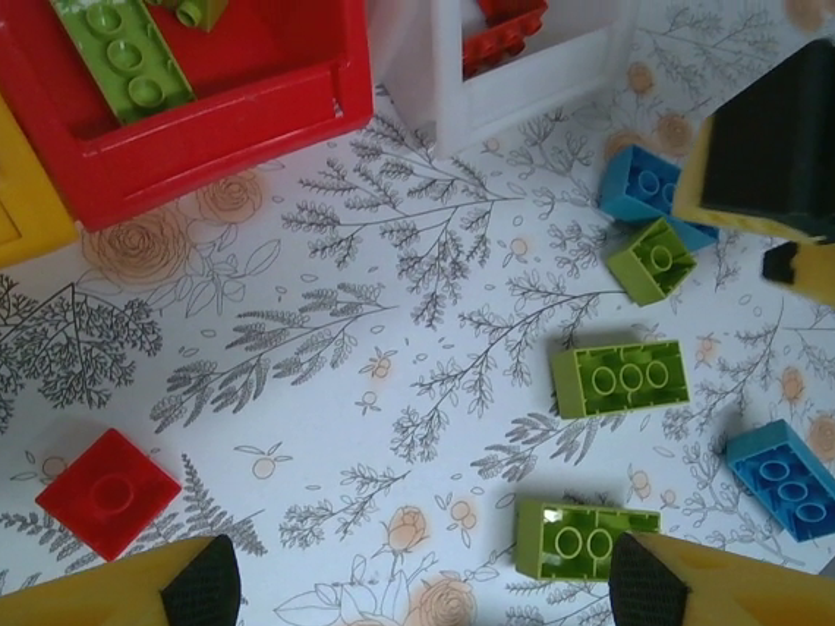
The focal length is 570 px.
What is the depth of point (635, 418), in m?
0.293
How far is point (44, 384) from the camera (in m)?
0.206
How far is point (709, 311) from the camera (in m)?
0.323
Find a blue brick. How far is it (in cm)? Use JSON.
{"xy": [637, 186], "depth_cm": 29.1}
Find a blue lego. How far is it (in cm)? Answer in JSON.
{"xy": [768, 458], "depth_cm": 28.9}
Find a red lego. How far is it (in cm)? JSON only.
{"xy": [113, 490], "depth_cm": 18.9}
